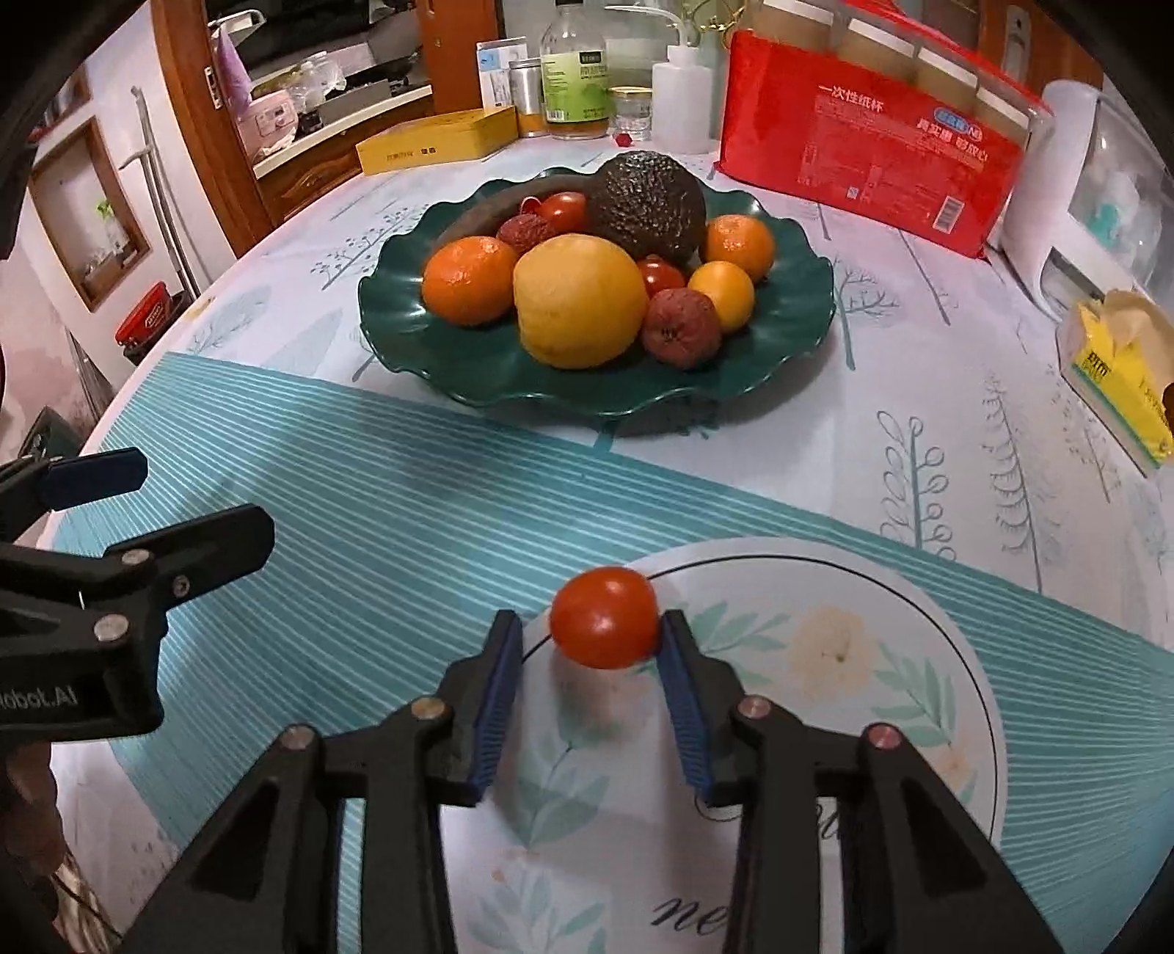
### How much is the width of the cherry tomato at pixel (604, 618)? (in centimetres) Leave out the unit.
3.0

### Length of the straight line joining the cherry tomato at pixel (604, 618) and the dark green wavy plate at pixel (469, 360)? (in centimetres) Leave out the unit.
12.3

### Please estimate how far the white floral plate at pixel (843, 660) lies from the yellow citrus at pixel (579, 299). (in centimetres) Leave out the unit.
14.7

